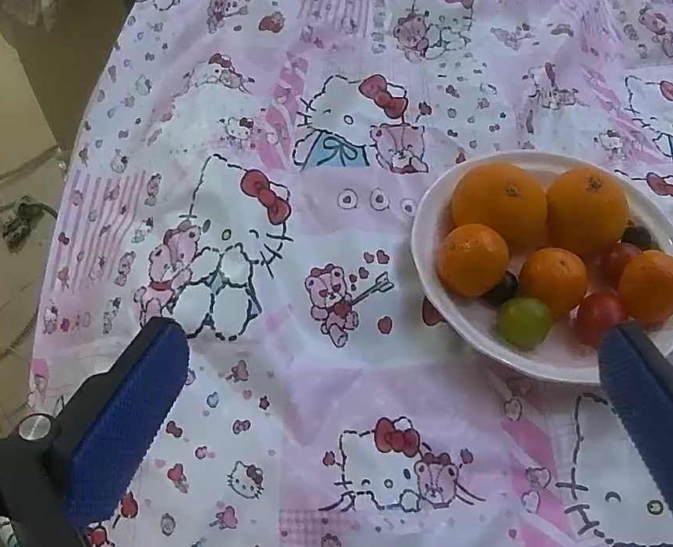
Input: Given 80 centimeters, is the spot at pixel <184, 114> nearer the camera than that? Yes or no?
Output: yes
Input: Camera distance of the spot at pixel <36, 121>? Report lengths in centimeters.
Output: approximately 121.3 centimeters
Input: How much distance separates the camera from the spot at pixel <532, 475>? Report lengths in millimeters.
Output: approximately 233 millimeters
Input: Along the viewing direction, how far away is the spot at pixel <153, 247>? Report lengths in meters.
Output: approximately 0.311 meters
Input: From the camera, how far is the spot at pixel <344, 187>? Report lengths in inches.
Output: approximately 13.3 inches
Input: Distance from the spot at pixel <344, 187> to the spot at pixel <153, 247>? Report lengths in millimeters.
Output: approximately 139 millimeters
